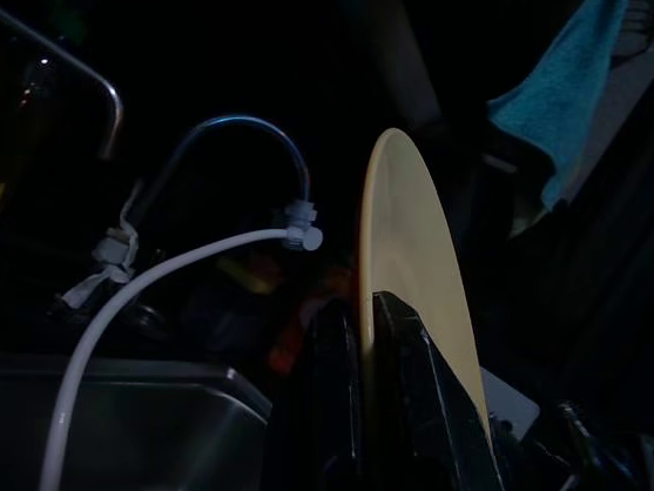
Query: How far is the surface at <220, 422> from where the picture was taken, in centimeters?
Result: I'd estimate 64.1 cm.
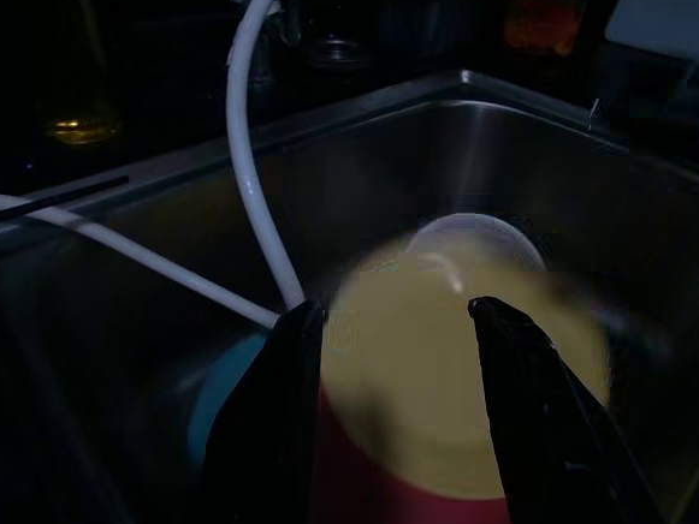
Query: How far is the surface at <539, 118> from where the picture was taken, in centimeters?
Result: I'd estimate 51.7 cm.
